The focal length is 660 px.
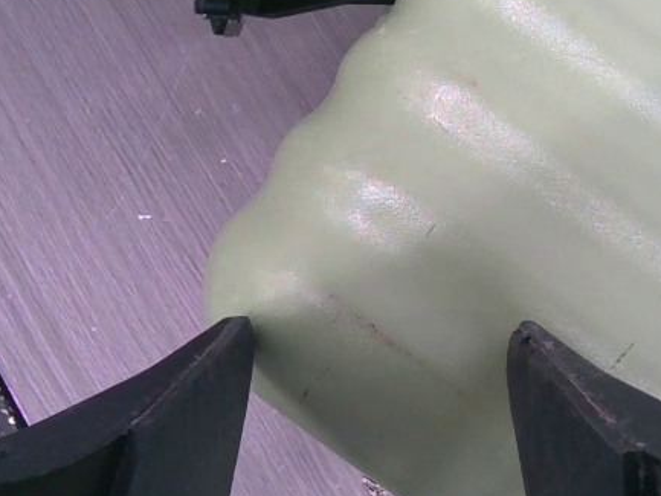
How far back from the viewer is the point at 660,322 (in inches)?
5.90

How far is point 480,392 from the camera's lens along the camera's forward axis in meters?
0.152

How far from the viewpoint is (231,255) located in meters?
0.165

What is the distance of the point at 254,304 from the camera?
15.8 cm

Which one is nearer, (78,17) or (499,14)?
(499,14)

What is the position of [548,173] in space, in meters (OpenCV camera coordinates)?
(0.052, -0.018, 0.153)

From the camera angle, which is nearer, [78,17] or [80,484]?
[80,484]

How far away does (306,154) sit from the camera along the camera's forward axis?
0.165 m

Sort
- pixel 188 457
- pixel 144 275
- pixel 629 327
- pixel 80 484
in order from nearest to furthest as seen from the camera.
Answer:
pixel 80 484 → pixel 188 457 → pixel 629 327 → pixel 144 275

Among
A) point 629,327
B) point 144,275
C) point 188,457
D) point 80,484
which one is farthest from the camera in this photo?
point 144,275

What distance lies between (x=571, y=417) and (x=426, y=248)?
64 mm

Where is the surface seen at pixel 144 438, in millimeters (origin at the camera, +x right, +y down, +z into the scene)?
(-24, 25, 87)

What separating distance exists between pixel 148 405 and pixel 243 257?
7.0 cm

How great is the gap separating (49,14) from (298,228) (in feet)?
1.121

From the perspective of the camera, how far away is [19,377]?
39.5 cm

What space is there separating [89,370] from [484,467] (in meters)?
0.298

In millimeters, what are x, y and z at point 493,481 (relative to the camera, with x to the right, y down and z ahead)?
(39, 56, 154)

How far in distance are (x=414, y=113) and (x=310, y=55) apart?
0.273 metres

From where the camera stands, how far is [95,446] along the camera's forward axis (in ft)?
0.263

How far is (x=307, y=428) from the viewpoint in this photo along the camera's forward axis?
16.4 cm

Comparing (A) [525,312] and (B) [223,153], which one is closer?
(A) [525,312]

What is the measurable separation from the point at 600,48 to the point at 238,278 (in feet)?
0.342

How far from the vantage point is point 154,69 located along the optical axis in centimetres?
41.7
